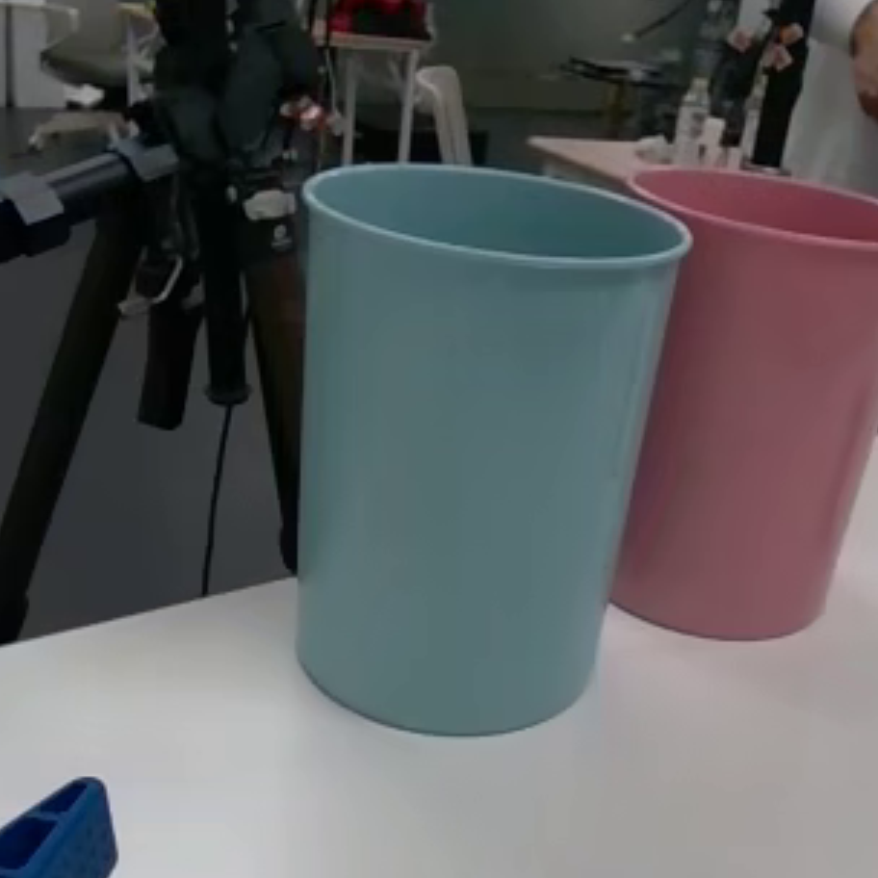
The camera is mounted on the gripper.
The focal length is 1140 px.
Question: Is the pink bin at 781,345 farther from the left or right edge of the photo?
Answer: left

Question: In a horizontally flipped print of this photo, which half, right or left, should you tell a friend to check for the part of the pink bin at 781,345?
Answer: left

